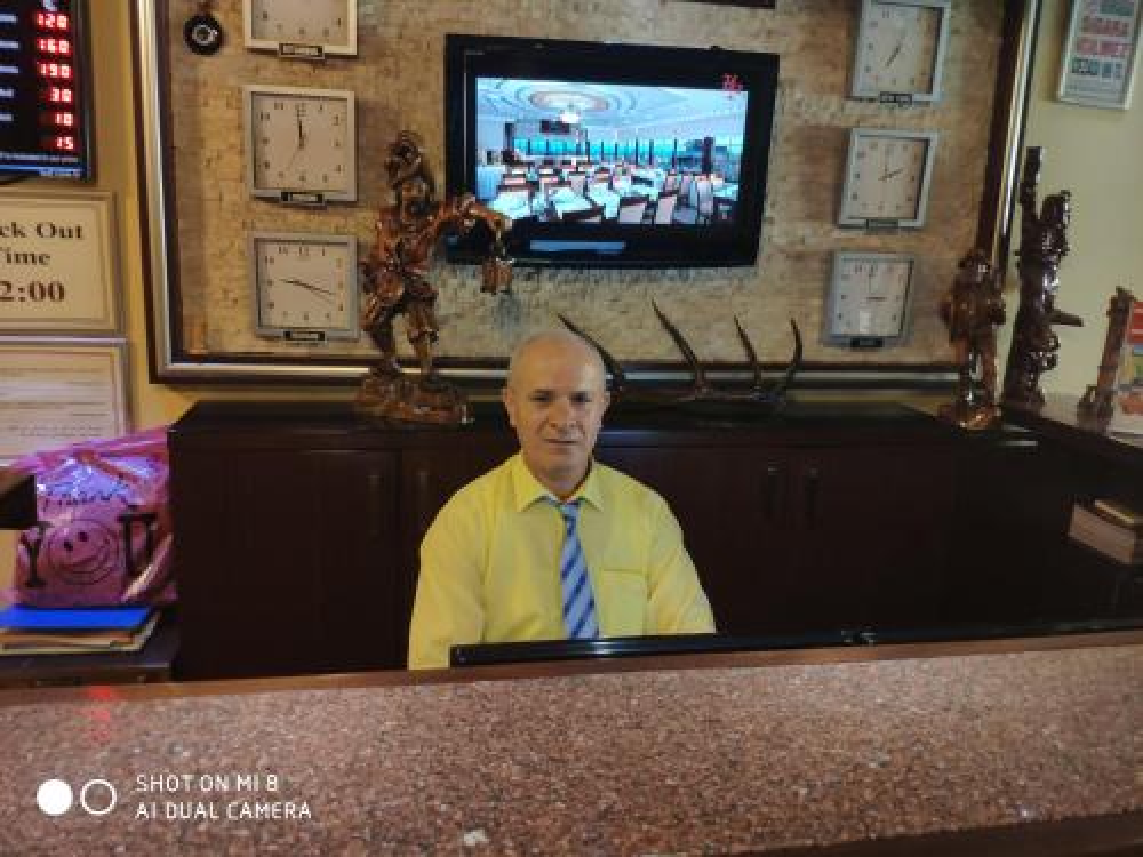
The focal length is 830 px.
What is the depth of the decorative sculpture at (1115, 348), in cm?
240.9
